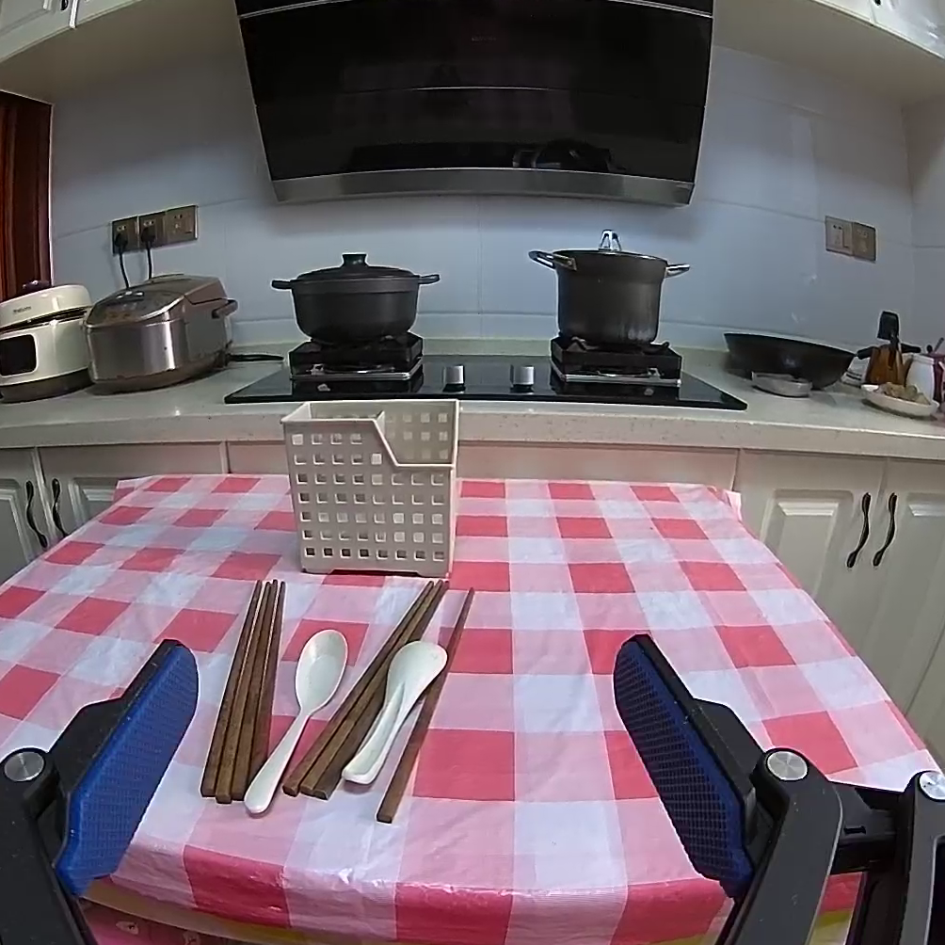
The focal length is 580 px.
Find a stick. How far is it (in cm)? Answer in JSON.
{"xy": [431, 694], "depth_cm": 36.7}
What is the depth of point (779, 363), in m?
0.974
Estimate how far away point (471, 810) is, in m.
0.276
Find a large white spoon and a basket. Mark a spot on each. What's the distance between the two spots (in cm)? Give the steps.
Large white spoon: at (321, 660), depth: about 39.1 cm
Basket: at (368, 469), depth: about 49.2 cm
Difference across the image: about 13.9 cm
Depth difference = 49.2 - 39.1 = 10.1 cm
Distance = sqrt(difference across the image^2 + depth difference^2) = sqrt(13.9^2 + 10.1^2) = 17.2 cm
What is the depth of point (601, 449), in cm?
73.9
